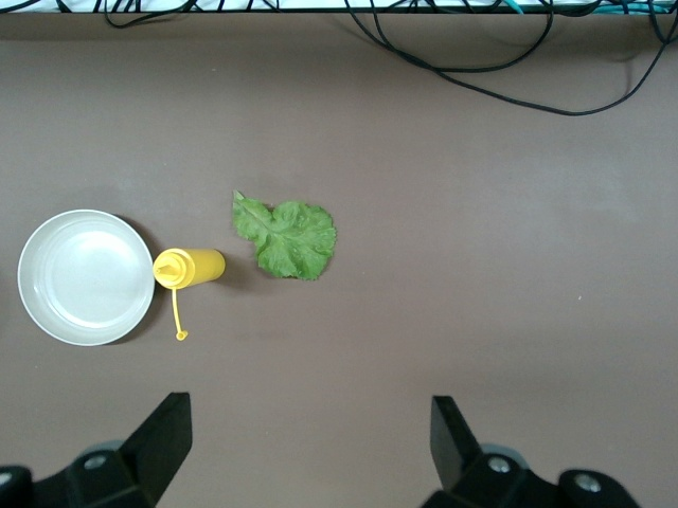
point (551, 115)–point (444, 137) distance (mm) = 163
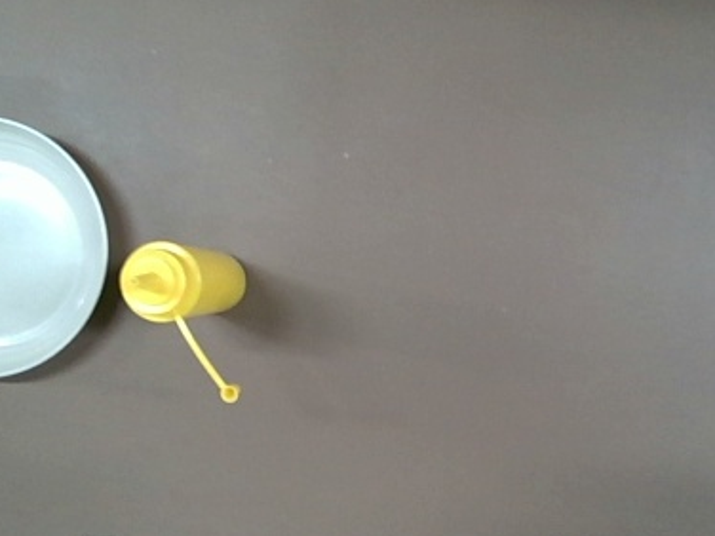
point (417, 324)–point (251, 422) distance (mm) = 150
